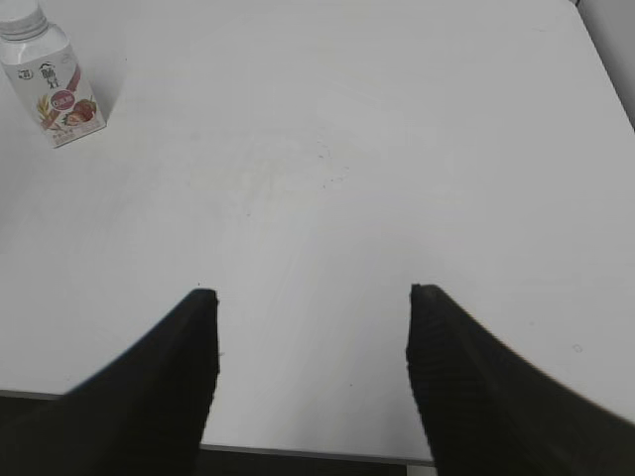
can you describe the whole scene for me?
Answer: a mostly bare white tabletop fills the view, with a white bottle in the top left corner that has strawberries on its label. two dark, blurry gripper fingers reach in from the bottom, held apart with nothing between them.
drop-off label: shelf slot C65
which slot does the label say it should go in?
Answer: it should go in slot C65.
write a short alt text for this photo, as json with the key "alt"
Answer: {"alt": "a small white bottle with strawberries on its label at the corner of a white tabletop, with two dark gripper fingers in front"}
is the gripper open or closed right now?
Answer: it's open
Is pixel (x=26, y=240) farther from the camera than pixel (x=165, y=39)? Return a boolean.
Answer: False
